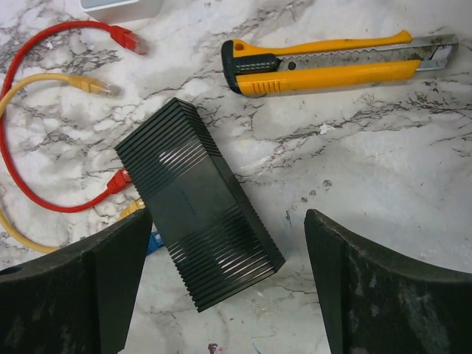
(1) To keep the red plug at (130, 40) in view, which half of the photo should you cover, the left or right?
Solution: right
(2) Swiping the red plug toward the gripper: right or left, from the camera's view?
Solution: right
